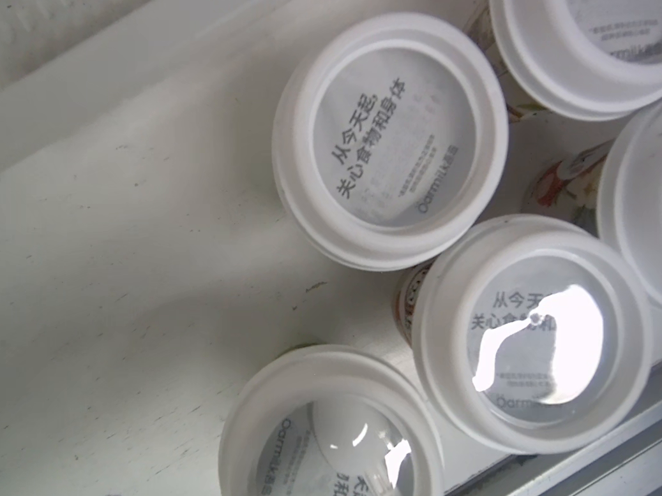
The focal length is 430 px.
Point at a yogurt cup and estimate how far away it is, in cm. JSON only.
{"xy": [391, 125], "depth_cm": 13.5}
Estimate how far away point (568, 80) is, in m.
0.131
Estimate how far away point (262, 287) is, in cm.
20.0
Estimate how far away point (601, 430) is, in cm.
12.8
